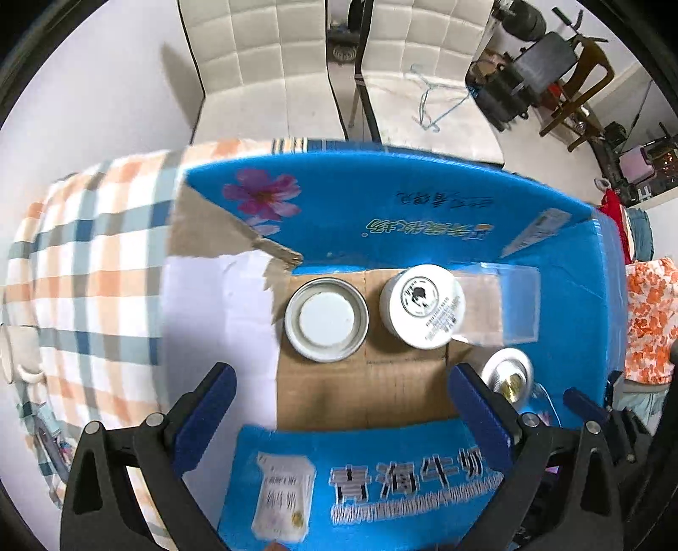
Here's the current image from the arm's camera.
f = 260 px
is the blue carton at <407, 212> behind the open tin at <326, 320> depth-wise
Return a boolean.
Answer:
False
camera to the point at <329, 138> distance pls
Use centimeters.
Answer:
57 cm
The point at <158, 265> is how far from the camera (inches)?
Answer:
9 in
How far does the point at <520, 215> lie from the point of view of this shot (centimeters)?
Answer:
16 cm
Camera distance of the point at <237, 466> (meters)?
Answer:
0.16 m
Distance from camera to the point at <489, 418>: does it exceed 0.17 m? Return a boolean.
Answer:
False
